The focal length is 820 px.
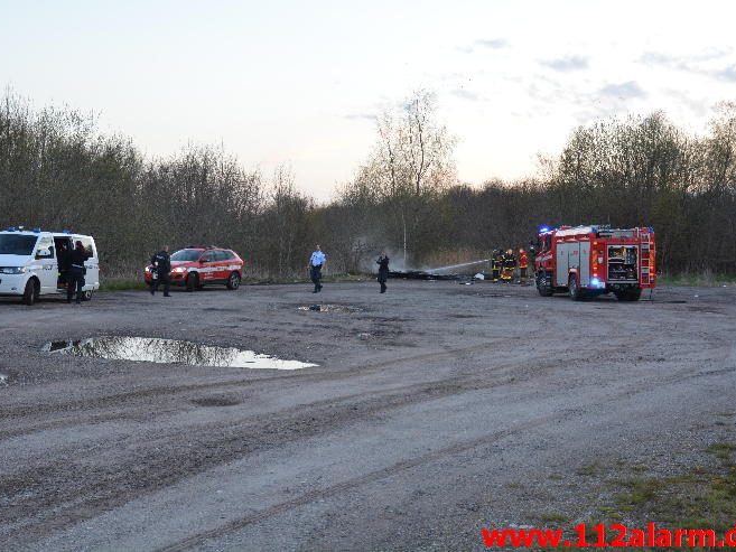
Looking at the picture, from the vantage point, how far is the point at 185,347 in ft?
47.0

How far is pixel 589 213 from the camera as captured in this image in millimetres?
52865

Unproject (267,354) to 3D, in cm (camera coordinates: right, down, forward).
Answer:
(-169, 131, 1371)

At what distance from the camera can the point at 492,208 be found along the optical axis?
216 ft

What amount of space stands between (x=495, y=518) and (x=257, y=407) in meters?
4.30

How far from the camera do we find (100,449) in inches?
274

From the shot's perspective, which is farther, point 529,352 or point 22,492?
point 529,352

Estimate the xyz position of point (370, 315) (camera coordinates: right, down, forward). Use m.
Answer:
(0.06, 1.03, 21.55)

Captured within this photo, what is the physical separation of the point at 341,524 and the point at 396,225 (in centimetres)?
5142

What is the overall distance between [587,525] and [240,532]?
215 centimetres

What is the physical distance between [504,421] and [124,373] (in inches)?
216

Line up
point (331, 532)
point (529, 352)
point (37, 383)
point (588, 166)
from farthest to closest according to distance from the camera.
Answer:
point (588, 166), point (529, 352), point (37, 383), point (331, 532)

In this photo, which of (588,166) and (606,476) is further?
(588,166)

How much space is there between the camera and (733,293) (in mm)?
33718

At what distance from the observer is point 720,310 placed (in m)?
24.1

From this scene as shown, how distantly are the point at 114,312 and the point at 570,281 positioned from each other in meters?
16.8

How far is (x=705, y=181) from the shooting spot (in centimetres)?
5314

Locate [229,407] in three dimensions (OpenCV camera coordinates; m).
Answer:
(-1.53, 1.44, 9.02)

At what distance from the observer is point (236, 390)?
1009 cm

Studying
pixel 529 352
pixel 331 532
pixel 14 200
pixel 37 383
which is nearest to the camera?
pixel 331 532

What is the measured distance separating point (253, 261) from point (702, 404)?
36.2 metres

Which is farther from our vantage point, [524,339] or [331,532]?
[524,339]

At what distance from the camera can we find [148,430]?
25.4 ft
